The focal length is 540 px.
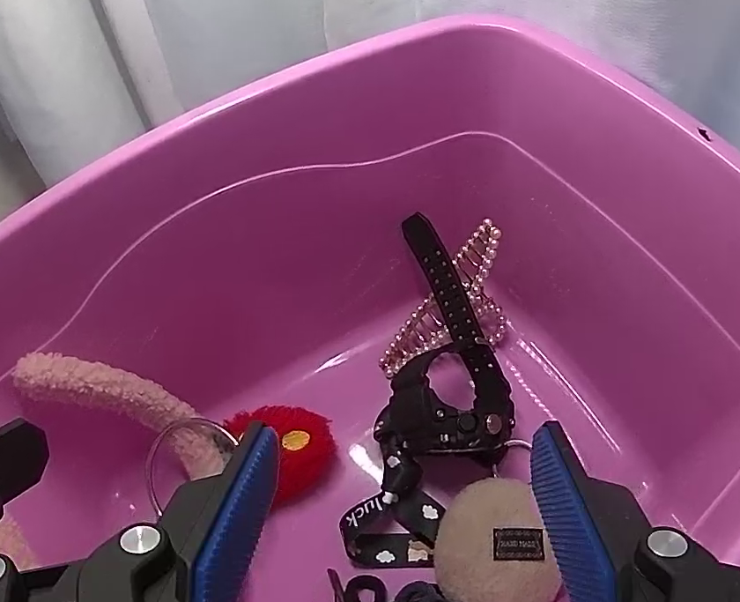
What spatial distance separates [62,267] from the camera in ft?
0.730

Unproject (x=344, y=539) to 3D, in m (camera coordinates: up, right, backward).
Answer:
(-0.126, -0.015, -0.269)

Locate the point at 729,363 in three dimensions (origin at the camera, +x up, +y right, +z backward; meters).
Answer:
(-0.026, 0.150, -0.191)

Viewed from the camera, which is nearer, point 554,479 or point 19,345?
point 554,479

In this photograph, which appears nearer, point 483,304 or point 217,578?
point 217,578

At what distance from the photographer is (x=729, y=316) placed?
185 millimetres

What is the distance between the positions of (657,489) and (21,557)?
318 millimetres

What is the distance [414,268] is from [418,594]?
19.3cm

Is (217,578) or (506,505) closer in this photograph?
(217,578)

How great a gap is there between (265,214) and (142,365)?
10.8 cm

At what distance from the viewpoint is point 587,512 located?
8.5 cm

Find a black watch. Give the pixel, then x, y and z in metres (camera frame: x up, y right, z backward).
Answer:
[455,362], at (-0.037, 0.051, -0.319)

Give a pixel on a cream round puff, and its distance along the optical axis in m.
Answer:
(499, 556), 0.225 m

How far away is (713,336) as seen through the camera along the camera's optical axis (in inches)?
7.74

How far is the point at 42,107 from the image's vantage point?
31.8 cm

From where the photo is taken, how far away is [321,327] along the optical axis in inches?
13.20

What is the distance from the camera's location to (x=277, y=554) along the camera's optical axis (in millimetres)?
278

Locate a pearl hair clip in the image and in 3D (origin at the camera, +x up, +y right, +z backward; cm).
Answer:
(473,274), at (1.5, 5.9, -30.6)

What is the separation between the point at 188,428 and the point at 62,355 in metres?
0.080

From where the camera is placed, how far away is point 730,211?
0.553 ft
